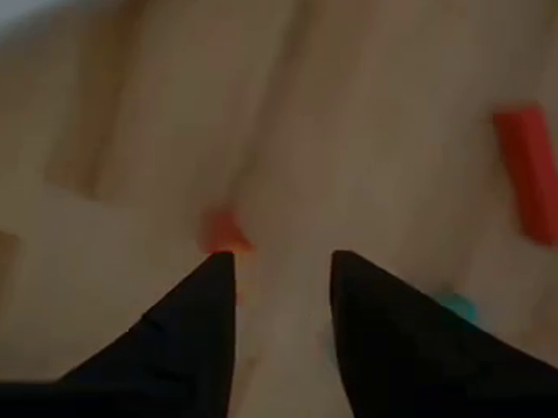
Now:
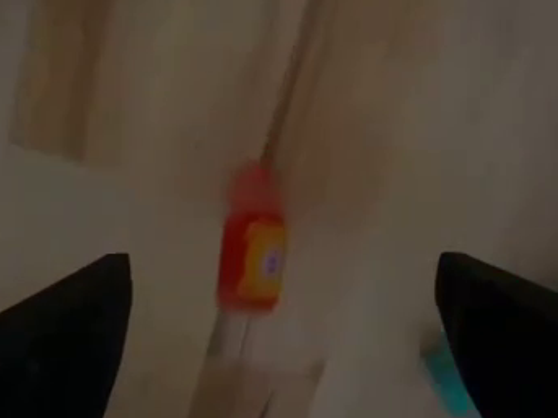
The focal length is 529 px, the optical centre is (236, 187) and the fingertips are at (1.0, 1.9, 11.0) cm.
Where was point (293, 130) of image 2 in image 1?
[251, 184]
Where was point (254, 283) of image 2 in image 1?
[237, 290]
